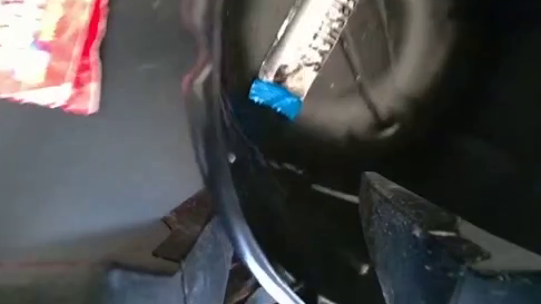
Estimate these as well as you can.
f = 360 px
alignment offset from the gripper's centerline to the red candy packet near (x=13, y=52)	left by 12 cm and up by 3 cm
